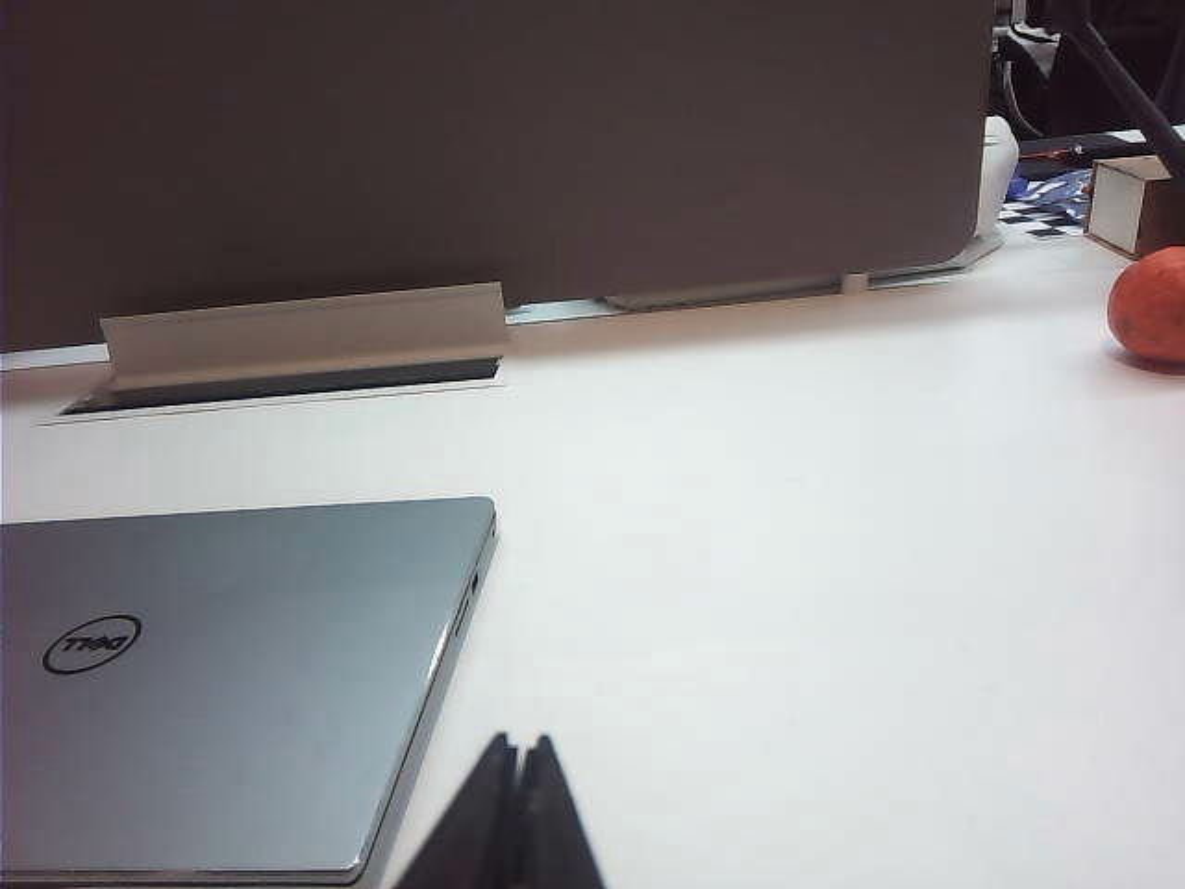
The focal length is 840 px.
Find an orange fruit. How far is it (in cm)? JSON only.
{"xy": [1148, 308], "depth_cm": 54.3}
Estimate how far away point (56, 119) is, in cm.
71.1
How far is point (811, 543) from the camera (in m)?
0.423
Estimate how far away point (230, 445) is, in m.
0.620
